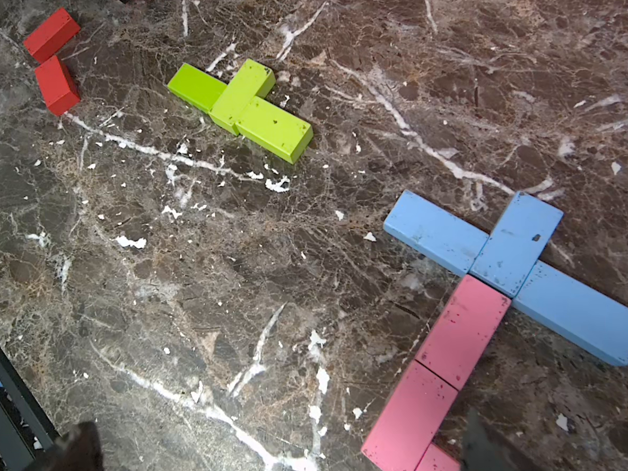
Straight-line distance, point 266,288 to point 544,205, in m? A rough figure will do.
0.19
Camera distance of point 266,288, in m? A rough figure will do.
0.27
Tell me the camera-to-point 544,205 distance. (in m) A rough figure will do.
0.24
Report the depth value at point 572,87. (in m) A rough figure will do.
0.28
